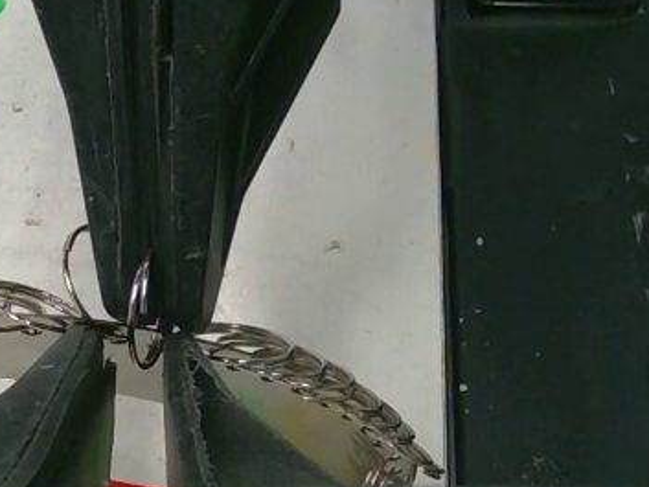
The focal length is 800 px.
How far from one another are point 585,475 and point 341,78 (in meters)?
0.179

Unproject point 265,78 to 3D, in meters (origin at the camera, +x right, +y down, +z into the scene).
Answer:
(-0.011, -0.031, 0.150)

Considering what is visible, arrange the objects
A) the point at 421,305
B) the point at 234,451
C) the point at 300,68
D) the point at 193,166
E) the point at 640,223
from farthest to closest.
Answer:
the point at 640,223 → the point at 421,305 → the point at 300,68 → the point at 193,166 → the point at 234,451

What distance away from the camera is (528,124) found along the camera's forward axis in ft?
1.093

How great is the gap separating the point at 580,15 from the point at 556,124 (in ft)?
0.204

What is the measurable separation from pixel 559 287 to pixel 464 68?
10.6cm

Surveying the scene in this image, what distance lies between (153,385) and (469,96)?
227 mm

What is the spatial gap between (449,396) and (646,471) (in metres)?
0.059

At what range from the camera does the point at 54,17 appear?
0.116 meters

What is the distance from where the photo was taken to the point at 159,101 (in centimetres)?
12.1

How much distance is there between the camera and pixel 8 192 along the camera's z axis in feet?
0.996

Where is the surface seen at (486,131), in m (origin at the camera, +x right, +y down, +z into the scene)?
(0.061, -0.044, 0.331)

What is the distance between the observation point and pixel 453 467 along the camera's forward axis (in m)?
0.256

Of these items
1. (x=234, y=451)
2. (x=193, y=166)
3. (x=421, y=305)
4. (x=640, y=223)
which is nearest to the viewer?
(x=234, y=451)

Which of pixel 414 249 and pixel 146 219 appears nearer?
pixel 146 219

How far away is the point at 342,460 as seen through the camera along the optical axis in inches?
6.95

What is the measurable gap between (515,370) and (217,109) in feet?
0.600

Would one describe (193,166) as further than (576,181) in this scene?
No

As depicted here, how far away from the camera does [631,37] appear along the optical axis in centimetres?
36.1

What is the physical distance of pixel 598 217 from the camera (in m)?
0.310

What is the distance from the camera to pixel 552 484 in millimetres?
256

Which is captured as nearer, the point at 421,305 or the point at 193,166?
the point at 193,166

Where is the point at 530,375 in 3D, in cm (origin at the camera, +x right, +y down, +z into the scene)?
(6.4, 4.3, 27.5)
